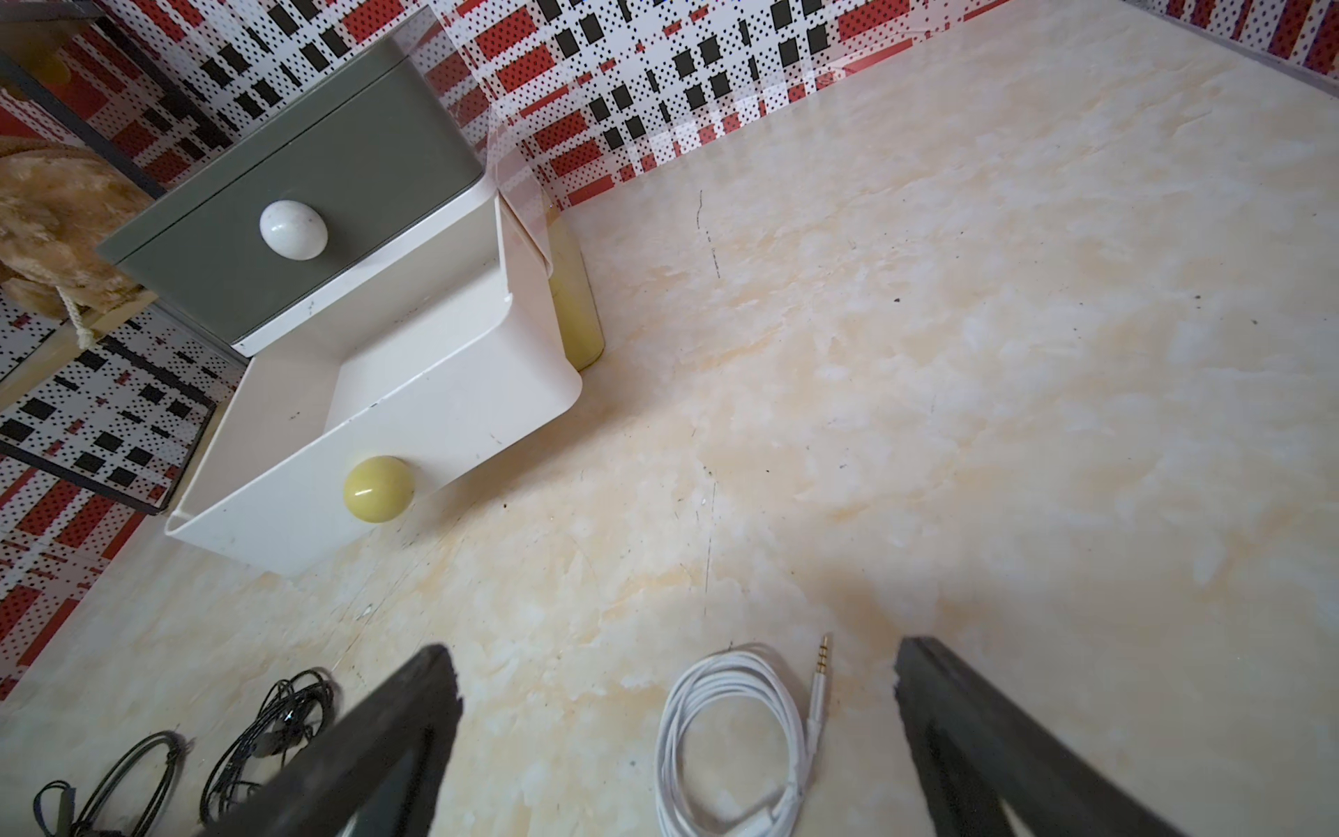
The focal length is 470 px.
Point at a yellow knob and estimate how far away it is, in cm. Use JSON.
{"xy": [379, 486], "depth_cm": 21.4}
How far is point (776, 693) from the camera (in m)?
0.192
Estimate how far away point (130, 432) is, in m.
0.646
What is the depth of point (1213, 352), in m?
0.205
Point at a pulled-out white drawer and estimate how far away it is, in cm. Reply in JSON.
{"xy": [420, 402], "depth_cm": 21.4}
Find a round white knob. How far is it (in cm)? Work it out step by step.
Position in the image: (295, 234)
Edges: (281, 254), (305, 205)
Size in the image = √((305 − 281)² + (254 − 205)²) = 55 px
Physical size ≈ 2.8 cm
Distance = focal length × physical size ÷ size in the image = 470 × 2.8 ÷ 55 = 23.9 cm
